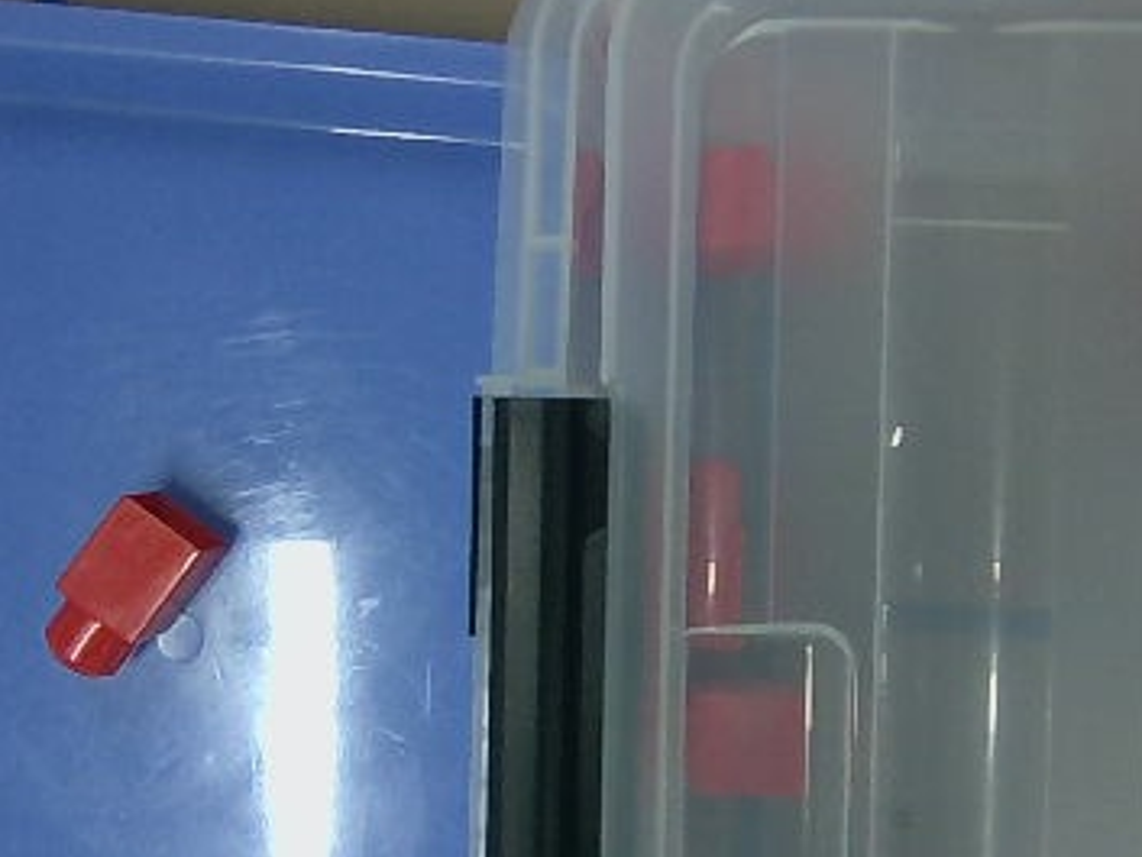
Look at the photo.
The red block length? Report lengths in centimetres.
~6.1 cm

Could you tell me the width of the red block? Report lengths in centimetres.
~3.5 cm

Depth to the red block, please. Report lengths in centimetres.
~45.9 cm

